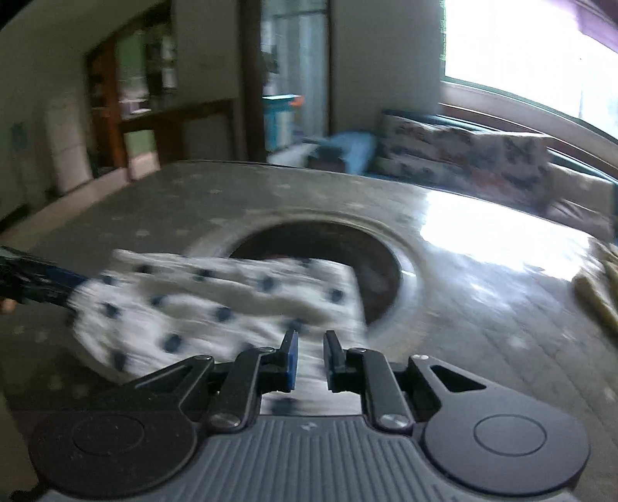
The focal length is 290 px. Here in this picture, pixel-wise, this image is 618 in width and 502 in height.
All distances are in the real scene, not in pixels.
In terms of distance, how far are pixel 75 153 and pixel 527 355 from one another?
4.653 m

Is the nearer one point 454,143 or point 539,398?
point 539,398

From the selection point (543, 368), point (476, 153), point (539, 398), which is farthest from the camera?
point (476, 153)

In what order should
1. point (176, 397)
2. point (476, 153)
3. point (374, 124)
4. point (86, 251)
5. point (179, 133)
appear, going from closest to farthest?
point (176, 397), point (86, 251), point (476, 153), point (374, 124), point (179, 133)

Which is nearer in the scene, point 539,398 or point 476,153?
point 539,398

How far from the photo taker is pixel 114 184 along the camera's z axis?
3.119 metres

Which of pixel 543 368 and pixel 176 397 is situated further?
pixel 543 368

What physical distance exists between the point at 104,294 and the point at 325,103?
7.087 feet

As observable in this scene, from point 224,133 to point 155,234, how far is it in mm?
2374

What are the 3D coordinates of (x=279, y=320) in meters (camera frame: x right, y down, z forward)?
(-0.026, 0.045, 0.244)

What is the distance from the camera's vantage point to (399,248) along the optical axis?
0.376m

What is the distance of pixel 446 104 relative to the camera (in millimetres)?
1744

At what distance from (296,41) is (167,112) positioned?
2825 millimetres

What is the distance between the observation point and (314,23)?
3100 millimetres

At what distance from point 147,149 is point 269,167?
4.141 meters

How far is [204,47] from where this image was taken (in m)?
1.950

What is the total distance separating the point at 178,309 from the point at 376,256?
0.802 feet

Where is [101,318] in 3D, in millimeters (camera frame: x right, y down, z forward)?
(-178, 42, 196)

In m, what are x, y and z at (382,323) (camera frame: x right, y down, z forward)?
(0.071, 0.053, 0.270)

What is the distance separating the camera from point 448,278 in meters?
0.317

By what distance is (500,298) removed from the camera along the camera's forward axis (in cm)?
28.6

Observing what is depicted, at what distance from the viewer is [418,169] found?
1515 millimetres

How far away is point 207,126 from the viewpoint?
2396 mm
